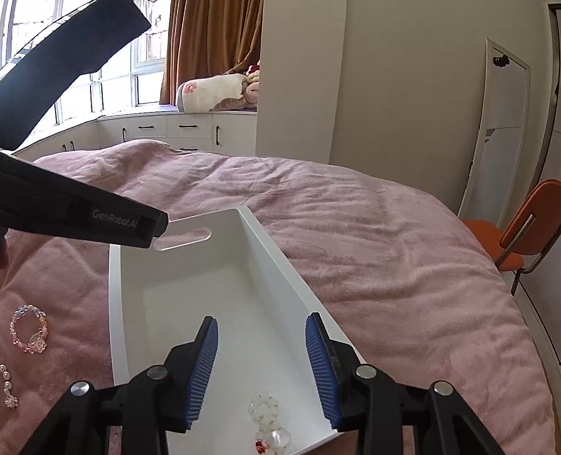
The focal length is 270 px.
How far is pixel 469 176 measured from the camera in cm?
120.9

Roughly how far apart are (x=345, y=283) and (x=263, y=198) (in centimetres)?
28.5

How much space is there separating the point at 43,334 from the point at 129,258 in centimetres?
17.0

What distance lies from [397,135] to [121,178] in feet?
4.059

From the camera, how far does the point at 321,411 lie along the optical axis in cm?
21.8

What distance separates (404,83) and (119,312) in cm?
141.6

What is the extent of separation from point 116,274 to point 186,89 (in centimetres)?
164.0

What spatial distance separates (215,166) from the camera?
0.769m

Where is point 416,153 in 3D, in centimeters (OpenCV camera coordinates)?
(72.6, -40.5, 124.9)

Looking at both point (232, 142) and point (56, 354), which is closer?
point (56, 354)

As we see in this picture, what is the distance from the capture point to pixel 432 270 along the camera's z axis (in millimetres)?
408

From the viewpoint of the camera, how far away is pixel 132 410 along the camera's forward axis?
54mm

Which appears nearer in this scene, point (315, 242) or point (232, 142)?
point (315, 242)

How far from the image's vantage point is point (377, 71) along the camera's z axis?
42.09 inches

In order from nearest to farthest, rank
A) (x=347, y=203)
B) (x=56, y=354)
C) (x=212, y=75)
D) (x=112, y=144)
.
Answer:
(x=56, y=354) < (x=347, y=203) < (x=112, y=144) < (x=212, y=75)

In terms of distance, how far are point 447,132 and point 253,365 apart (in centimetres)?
145.5

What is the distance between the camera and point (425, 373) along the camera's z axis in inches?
9.83

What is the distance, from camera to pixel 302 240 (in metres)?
0.462

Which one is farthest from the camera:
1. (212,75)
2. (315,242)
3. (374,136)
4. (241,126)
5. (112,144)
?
(212,75)

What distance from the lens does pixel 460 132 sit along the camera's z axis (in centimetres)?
114.2

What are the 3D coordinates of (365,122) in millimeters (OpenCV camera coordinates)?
(423, -526, 1205)

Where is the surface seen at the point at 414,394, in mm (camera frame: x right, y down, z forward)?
(49, 57, 71)

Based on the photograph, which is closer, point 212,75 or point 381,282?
point 381,282
